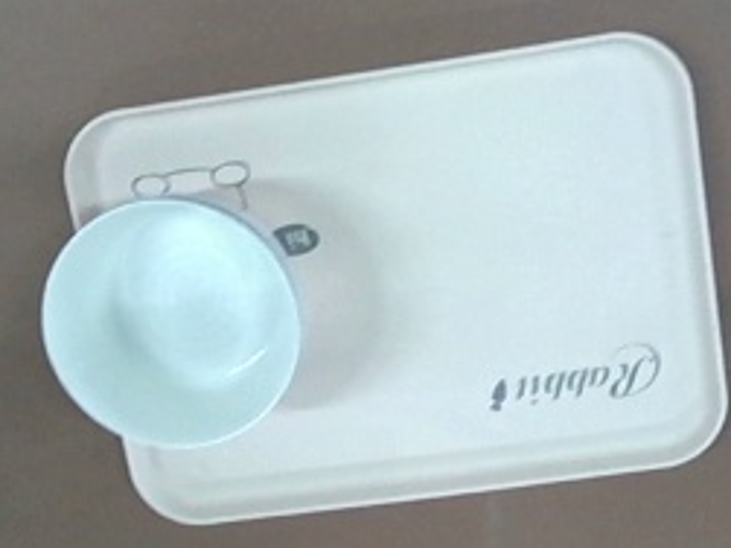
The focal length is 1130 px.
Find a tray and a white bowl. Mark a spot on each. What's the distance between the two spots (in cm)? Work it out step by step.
Tray: pixel (490, 214), depth ≈ 55.3 cm
White bowl: pixel (167, 301), depth ≈ 55.7 cm
Difference across the image ≈ 16.5 cm
Depth difference = 55.7 - 55.3 = 0.4 cm
Straight-line distance = √(difference across the image² + depth difference²) = √(16.5² + 0.4²) = 16.5 cm
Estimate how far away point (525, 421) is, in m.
0.57
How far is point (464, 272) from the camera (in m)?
0.56
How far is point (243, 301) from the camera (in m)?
0.55
